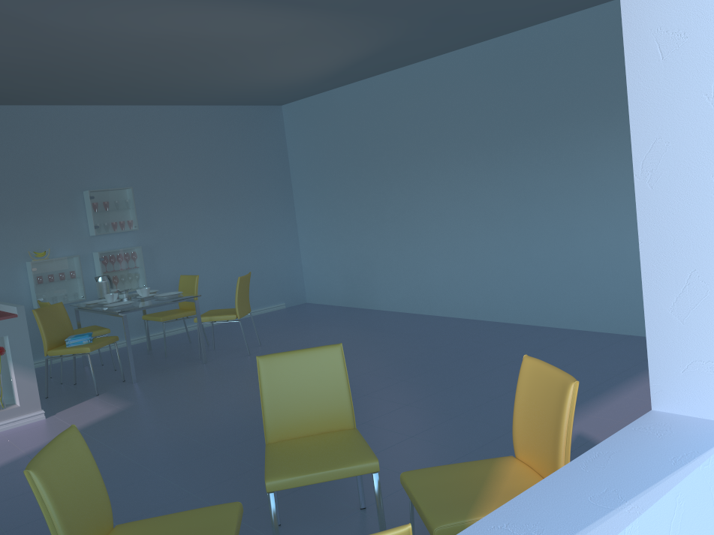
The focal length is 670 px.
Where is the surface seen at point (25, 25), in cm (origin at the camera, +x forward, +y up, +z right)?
(395, 143, -196)

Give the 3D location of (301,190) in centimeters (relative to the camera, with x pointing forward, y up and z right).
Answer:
(823, 96, -69)

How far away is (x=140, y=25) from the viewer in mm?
4214

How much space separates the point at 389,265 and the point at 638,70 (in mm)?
5720

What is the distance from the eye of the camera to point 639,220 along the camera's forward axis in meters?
1.47

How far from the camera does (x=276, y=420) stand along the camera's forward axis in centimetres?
259

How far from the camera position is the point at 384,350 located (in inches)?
214

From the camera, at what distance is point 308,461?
2.33 meters

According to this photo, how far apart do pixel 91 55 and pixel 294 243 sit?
3.98m

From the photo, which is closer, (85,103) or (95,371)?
(95,371)

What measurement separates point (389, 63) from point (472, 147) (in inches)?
47.3

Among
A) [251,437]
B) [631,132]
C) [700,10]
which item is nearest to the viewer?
[700,10]

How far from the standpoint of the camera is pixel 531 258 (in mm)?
5609

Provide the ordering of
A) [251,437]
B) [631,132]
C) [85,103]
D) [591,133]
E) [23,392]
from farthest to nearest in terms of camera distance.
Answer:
[85,103], [591,133], [23,392], [251,437], [631,132]

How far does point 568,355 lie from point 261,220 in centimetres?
449

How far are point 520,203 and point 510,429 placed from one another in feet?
8.72

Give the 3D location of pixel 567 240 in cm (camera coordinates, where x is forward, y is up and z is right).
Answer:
(531, 22, 168)

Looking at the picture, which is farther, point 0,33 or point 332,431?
point 0,33

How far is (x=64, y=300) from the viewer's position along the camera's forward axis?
6475 mm

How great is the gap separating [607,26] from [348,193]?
334cm

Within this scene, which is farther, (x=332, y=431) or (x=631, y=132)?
(x=332, y=431)

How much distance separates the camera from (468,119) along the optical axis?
602cm

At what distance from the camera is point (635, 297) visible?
193 inches
